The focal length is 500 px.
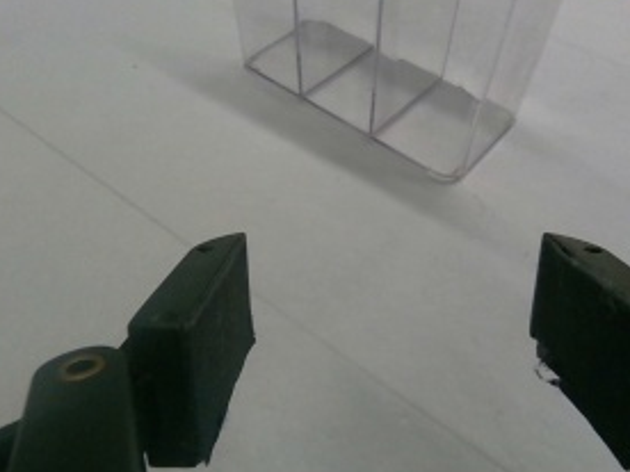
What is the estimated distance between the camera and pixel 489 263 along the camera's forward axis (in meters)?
0.178

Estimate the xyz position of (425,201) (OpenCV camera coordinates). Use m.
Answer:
(0.045, -0.014, 0.197)

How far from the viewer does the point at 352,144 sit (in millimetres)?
218

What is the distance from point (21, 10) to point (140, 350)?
0.977ft

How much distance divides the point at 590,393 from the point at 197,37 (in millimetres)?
255

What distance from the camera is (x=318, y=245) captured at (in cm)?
18.6

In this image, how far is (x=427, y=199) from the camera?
19.7 centimetres

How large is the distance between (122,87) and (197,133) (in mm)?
53

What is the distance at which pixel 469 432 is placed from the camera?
14.3cm

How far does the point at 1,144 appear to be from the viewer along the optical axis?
0.223 meters

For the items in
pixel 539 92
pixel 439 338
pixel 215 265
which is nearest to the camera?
pixel 215 265

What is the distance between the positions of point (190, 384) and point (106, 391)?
1.2 cm

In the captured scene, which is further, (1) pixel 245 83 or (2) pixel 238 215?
(1) pixel 245 83

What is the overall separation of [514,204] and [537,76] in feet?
0.297

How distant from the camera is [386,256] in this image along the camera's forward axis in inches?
7.15

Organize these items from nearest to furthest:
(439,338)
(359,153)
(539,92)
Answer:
(439,338) < (359,153) < (539,92)

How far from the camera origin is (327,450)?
0.142m

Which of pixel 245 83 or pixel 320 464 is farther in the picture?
pixel 245 83

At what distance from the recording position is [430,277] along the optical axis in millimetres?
176

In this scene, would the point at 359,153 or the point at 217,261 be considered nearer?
the point at 217,261

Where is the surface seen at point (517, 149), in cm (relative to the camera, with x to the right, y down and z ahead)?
(8.9, -3.8, 21.3)

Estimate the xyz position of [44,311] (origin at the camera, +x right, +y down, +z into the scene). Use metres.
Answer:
(-0.091, 0.026, 0.173)

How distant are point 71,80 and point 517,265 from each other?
22.3 centimetres
